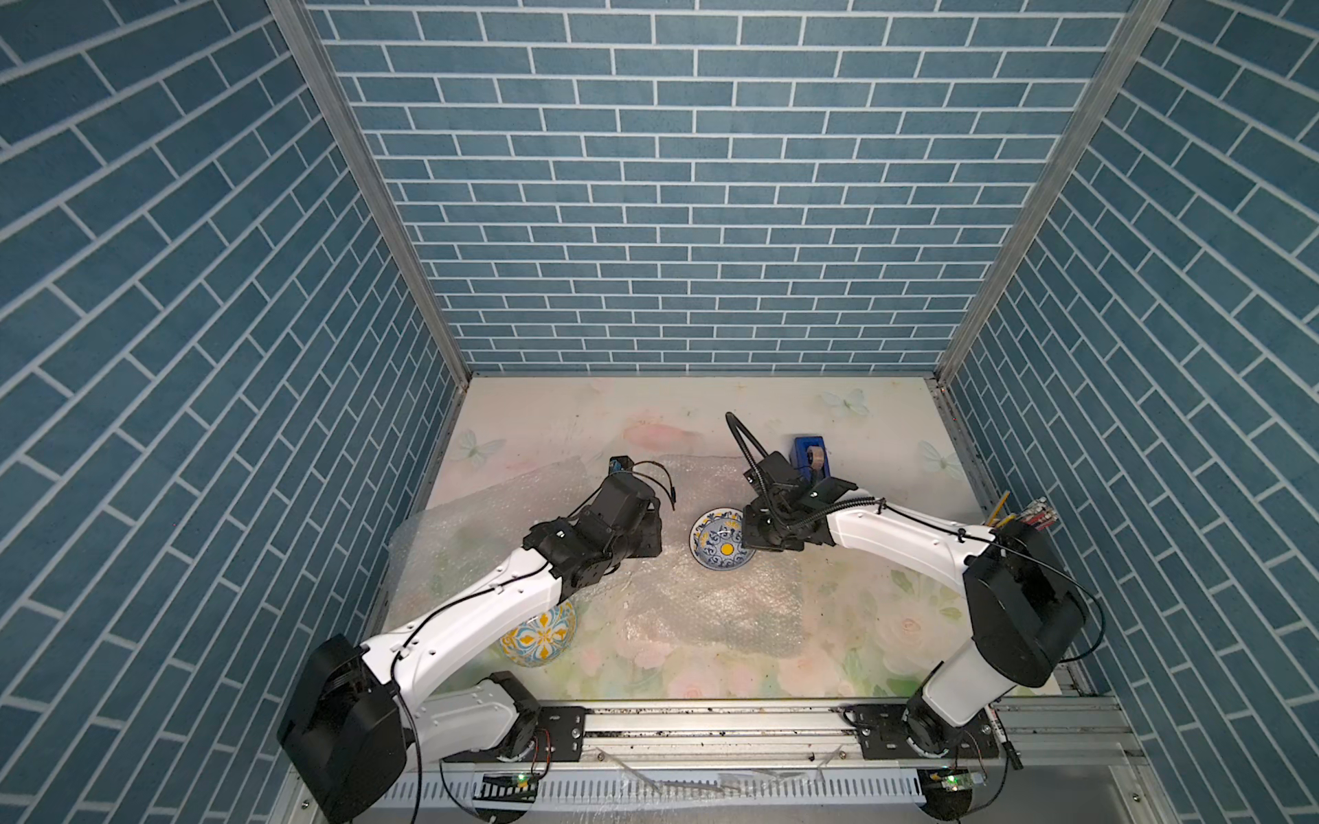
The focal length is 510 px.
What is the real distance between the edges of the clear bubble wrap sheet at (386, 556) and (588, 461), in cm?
41.0
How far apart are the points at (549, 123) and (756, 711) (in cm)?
100.3
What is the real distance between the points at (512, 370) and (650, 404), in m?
0.38
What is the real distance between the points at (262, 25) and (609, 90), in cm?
46.4
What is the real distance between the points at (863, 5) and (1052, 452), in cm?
78.9
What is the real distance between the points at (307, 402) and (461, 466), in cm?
35.5
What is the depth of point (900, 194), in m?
0.93
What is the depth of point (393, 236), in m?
0.96
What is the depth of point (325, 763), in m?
0.41
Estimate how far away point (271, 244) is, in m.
0.69
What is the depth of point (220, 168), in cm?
61.2
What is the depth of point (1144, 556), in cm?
72.9
